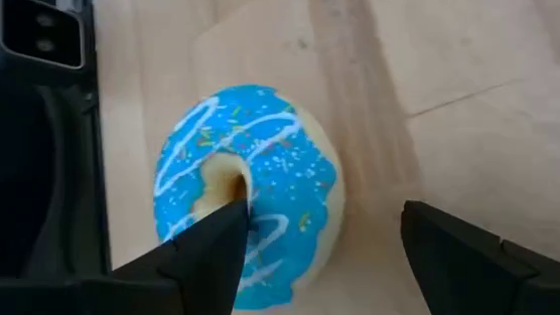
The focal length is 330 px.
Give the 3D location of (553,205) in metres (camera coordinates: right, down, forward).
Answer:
(0.075, 0.013, 0.085)

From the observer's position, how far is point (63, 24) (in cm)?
22.0

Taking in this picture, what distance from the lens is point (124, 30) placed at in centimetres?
21.3

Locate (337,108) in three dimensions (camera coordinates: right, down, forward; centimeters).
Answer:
(2.2, -1.9, 12.4)

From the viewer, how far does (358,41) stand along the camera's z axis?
0.121 m

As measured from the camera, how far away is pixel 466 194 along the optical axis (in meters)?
0.097

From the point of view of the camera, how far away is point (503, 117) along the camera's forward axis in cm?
9.3

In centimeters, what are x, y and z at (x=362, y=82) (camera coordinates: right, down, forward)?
(3.1, -2.8, 11.9)

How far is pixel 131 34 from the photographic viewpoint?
0.208m

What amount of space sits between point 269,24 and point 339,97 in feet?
0.168

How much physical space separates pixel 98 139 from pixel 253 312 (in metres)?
0.157

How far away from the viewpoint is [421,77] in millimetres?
107

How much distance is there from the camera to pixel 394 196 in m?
0.110

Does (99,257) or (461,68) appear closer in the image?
(461,68)

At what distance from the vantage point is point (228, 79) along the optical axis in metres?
0.158

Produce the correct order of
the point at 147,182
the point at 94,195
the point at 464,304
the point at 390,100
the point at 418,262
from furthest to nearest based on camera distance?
1. the point at 94,195
2. the point at 147,182
3. the point at 390,100
4. the point at 418,262
5. the point at 464,304

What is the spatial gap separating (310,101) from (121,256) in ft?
0.486

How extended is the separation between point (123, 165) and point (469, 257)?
0.191 meters

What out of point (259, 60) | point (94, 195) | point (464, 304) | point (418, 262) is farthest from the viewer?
point (94, 195)

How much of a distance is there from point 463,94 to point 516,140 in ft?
0.067

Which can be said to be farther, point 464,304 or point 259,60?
point 259,60

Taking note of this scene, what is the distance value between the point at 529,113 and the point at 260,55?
0.105 m
